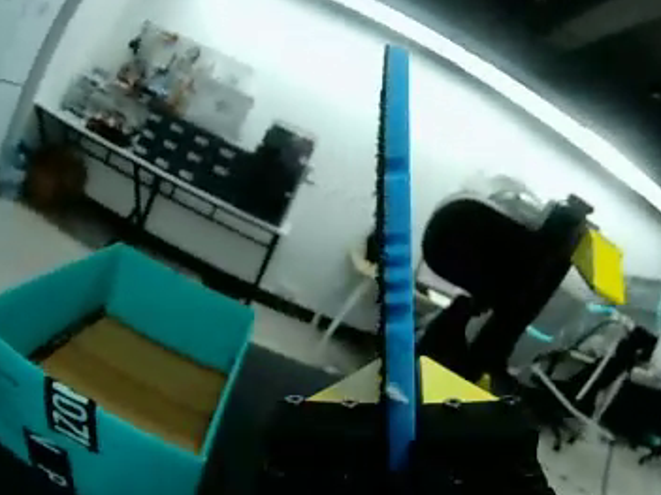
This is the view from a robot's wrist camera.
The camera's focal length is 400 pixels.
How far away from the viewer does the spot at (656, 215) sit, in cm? It's roughly 328.1 centimetres from the lens.
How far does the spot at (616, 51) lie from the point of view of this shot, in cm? 236.9 centimetres or so.
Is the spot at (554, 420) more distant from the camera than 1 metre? Yes
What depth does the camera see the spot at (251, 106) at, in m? 2.702 metres or so.
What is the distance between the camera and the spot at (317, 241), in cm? 318.9 centimetres from the camera.
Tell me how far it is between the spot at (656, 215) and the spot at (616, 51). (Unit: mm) That's roughly 2027 millimetres.
